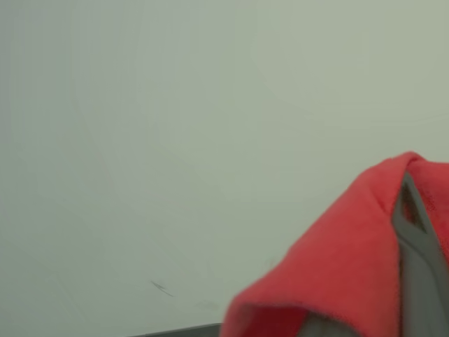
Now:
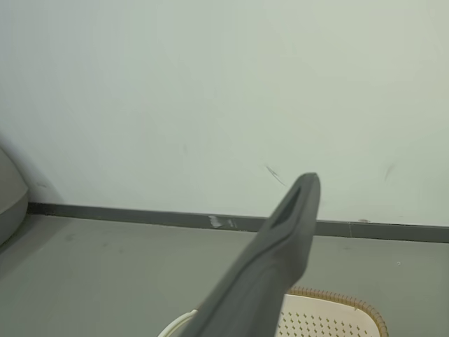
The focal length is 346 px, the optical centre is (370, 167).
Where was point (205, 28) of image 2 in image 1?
[69, 162]
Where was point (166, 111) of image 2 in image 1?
[38, 244]
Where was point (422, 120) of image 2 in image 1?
[288, 211]
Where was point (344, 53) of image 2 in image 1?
[204, 166]
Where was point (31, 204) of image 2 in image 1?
out of view
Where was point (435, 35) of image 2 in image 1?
[278, 141]
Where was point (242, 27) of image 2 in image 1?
[105, 157]
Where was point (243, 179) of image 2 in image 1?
[129, 298]
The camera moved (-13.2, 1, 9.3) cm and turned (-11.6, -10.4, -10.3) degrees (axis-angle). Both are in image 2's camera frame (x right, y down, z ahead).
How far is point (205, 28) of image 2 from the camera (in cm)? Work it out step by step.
Match in image 1: (69, 162)
Lens distortion: too large to triangulate
Estimated depth ≈ 60.8 cm
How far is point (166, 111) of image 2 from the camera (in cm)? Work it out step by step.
Match in image 1: (38, 244)
Lens distortion: too large to triangulate
Estimated depth ≈ 72.7 cm
